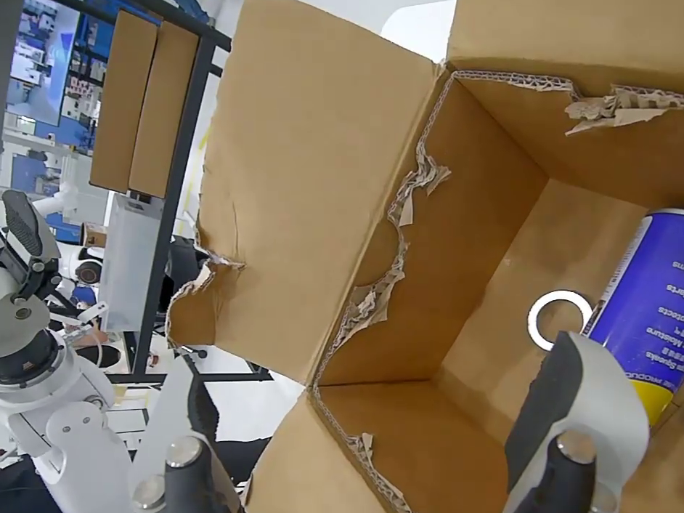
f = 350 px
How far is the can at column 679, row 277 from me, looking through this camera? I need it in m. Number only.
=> 0.199
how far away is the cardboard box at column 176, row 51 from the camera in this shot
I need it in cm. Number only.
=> 57.1
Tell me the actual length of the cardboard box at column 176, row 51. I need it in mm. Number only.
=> 288
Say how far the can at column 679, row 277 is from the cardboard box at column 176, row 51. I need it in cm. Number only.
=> 77.7
